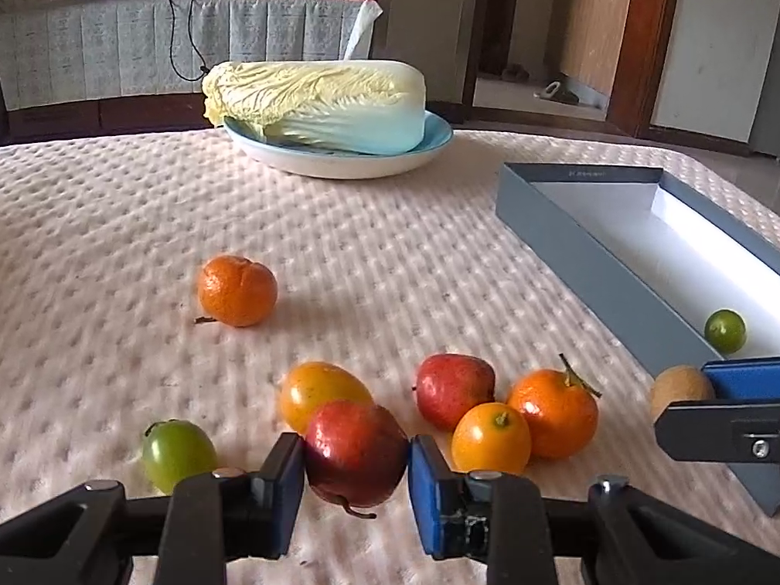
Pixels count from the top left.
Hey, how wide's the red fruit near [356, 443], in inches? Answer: 1.1 inches
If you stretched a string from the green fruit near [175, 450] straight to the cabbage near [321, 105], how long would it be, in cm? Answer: 34.7 centimetres
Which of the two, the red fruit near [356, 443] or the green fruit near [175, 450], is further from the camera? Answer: the green fruit
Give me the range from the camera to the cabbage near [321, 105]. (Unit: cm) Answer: 46.0 centimetres
